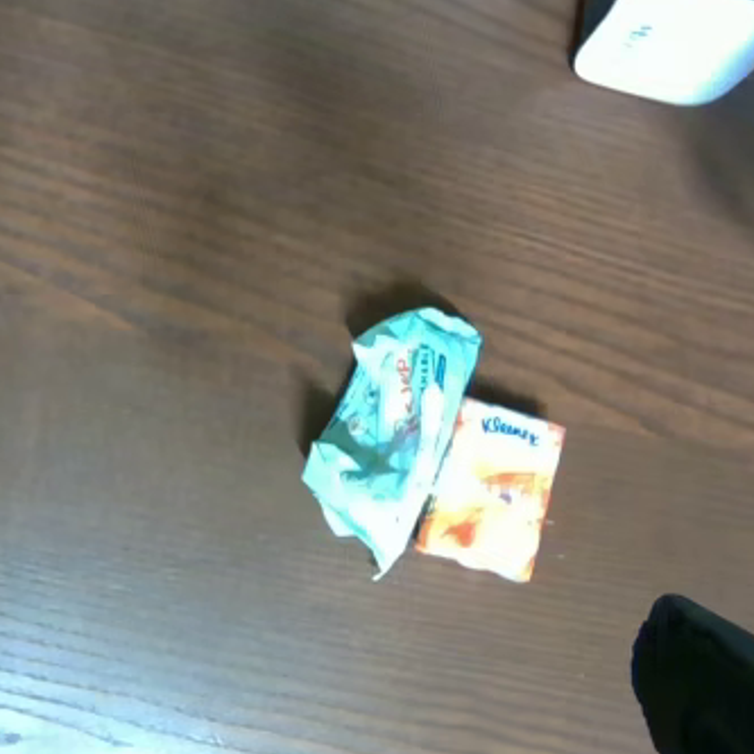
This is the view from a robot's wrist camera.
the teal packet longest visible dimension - 4.3 inches.
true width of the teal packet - 1.9 inches.
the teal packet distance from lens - 12.4 inches.
